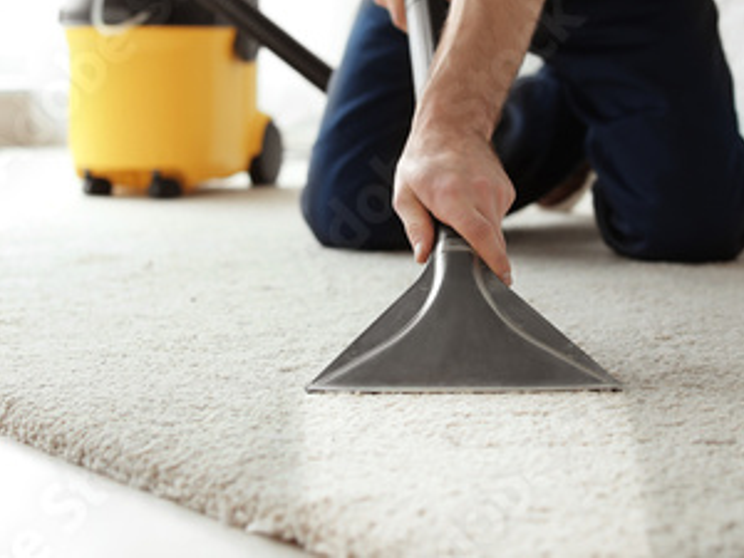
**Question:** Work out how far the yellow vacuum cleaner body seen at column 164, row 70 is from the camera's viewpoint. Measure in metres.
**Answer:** It's roughly 3.117 metres from the lens.

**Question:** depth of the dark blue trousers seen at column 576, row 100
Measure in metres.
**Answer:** The dark blue trousers seen at column 576, row 100 sits about 2.546 metres away.

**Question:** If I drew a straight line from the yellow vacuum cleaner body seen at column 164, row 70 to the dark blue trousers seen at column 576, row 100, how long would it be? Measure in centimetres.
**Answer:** roughly 85.7 centimetres

